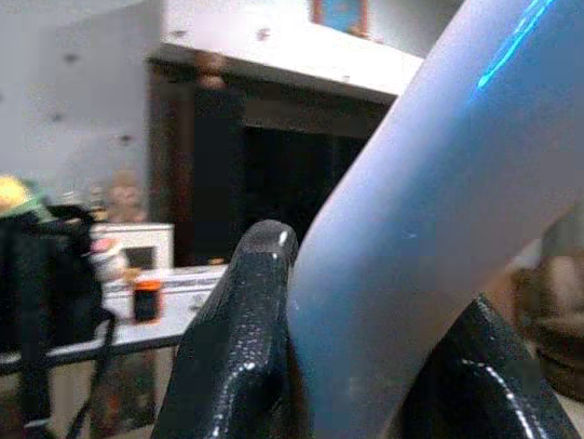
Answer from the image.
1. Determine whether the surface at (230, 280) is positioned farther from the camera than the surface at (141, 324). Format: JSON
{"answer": false}
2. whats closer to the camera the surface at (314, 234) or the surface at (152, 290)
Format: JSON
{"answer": "surface at (314, 234)"}
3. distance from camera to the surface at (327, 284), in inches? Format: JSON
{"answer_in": 2.4}
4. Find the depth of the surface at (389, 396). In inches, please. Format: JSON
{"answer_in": 2.6}
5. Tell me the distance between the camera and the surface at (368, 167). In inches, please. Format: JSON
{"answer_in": 2.4}
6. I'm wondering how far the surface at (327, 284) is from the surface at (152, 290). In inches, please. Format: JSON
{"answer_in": 40.6}
